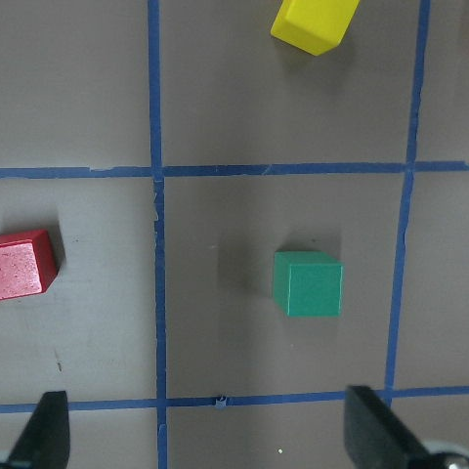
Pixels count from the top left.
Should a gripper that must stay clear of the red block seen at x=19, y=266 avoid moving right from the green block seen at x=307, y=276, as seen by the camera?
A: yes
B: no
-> B
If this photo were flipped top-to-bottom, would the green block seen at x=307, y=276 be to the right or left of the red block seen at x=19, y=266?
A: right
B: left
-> A
